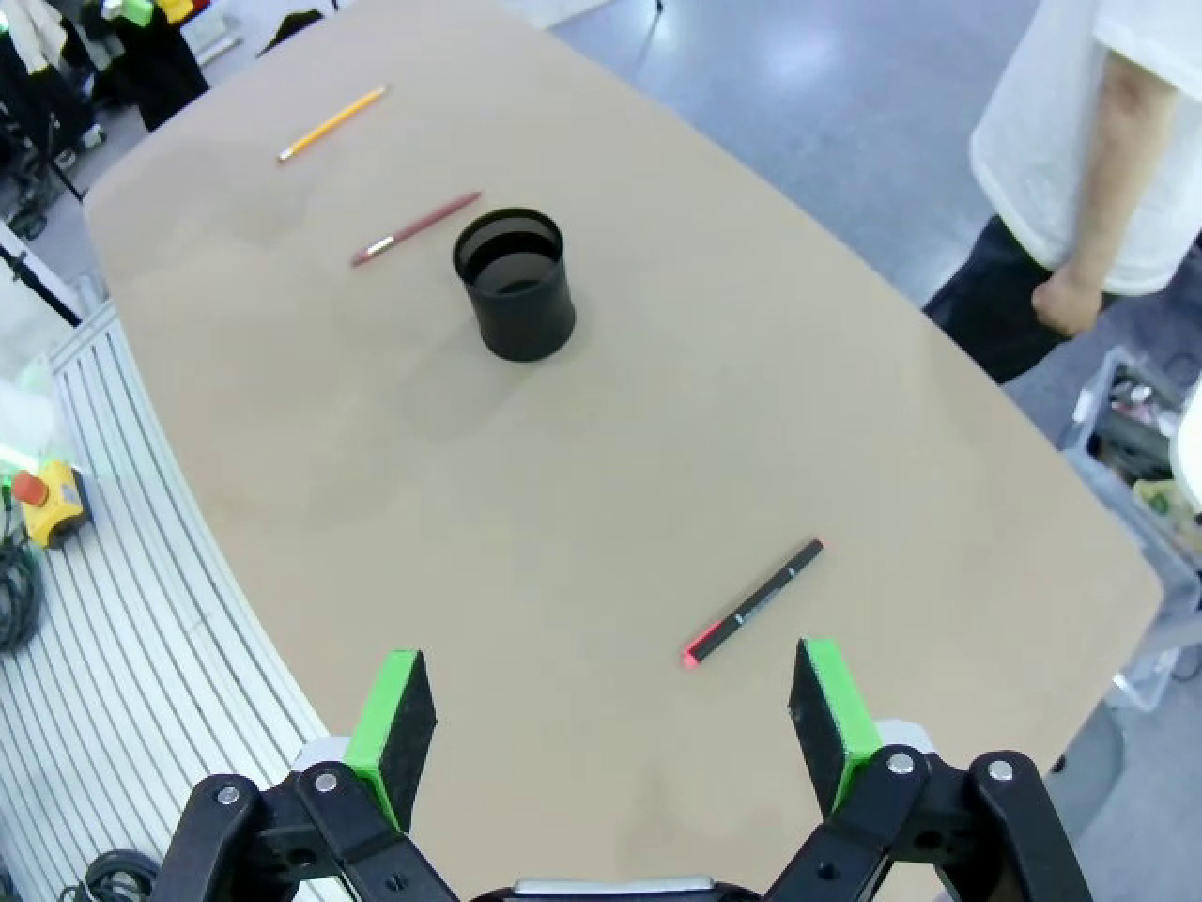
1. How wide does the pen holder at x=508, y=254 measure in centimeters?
approx. 7.1 centimetres
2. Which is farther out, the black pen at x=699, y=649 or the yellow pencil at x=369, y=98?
the yellow pencil
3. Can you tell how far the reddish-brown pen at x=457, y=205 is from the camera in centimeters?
approx. 62.0 centimetres
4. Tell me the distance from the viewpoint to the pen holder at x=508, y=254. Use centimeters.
approx. 52.4 centimetres
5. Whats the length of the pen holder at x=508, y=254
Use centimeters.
approx. 12.4 centimetres
